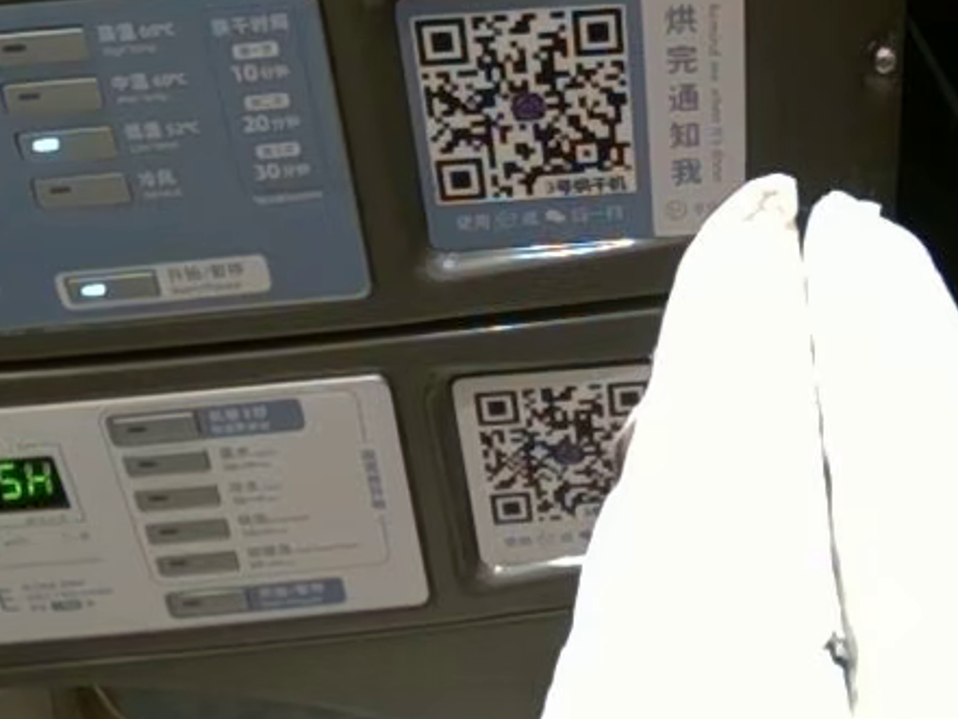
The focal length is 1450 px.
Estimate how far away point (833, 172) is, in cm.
46.4
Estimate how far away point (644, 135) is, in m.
0.437
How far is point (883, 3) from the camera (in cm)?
44.1
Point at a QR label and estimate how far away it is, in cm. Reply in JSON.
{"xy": [539, 418], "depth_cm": 49.4}
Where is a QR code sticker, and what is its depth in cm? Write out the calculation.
Location: (520, 64)
Endpoints: (422, 110), (630, 98)
Apparent size = sqrt((630 - 422)**2 + (110 - 98)**2) = 208 px
Physical size ~ 6.1 cm
Depth = focal length * physical size / apparent size = 1450 * 6.1 / 208 = 42.5 cm
